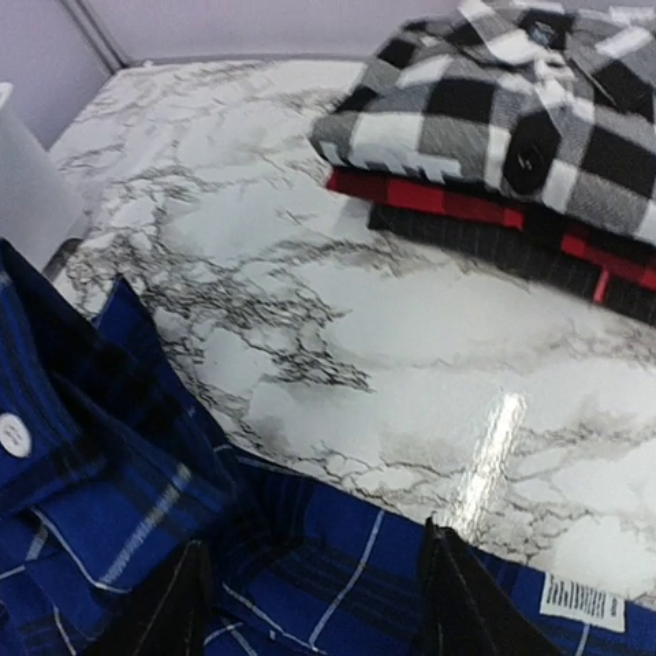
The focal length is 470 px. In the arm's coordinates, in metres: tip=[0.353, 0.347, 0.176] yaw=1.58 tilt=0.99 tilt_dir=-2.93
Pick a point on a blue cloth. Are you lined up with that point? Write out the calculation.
Blue cloth: pixel (53, 532)
Going straight down, the gripper lands at: (388, 558)
Gap right in the image ≈ -0.076 m
Gap up in the image ≈ 0.004 m
Image right, in the arm's axes = (cos(yaw), sin(yaw)) = (cos(1.58), sin(1.58)) = (-0.009, 1.000)
Image up, in the arm's axes = (-sin(yaw), cos(yaw)) = (-1.000, -0.009)
Move = gap right × image right + gap up × image up = -0.076 × (-0.009, 1.000) + 0.004 × (-1.000, -0.009) = (-0.003, -0.076) m
Goal = tip + move = (0.353, 0.347) + (-0.003, -0.076) = (0.350, 0.271) m
Length of the move = √((-0.003)² + (-0.076)²) = 0.076 m
Lined up (within 0.02 m)? 0.076 ≥ 0.02, so no
